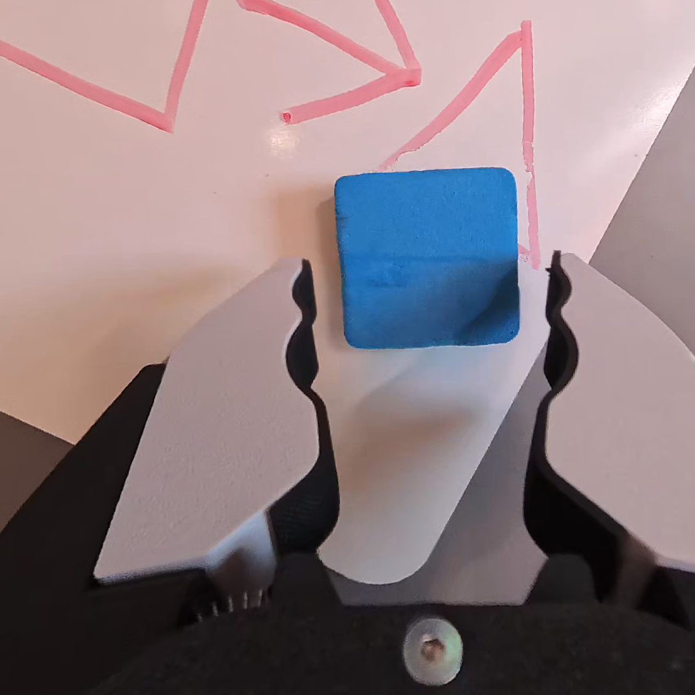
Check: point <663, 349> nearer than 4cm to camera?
No
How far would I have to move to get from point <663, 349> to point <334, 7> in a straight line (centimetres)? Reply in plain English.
A string stretched from point <663, 349> to point <334, 7> would measure 13.6cm.
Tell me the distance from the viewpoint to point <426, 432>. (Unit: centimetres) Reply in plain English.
The scene depth at point <426, 432> is 17.4cm.
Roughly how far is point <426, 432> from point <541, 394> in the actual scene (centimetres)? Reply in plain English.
The distance from point <426, 432> to point <541, 394> is 4.0cm.
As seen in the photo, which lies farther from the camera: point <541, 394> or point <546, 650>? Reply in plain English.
Comparing point <546, 650> and point <541, 394>, the more distant object is point <541, 394>.
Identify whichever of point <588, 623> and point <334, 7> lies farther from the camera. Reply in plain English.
Of point <588, 623> and point <334, 7>, the more distant from the viewpoint is point <334, 7>.
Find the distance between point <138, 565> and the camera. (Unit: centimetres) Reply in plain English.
The z-distance from the camera to point <138, 565> is 6.9cm.
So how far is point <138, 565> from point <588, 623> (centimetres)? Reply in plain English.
The estimated distance from point <588, 623> to point <138, 565> is 5.1cm.
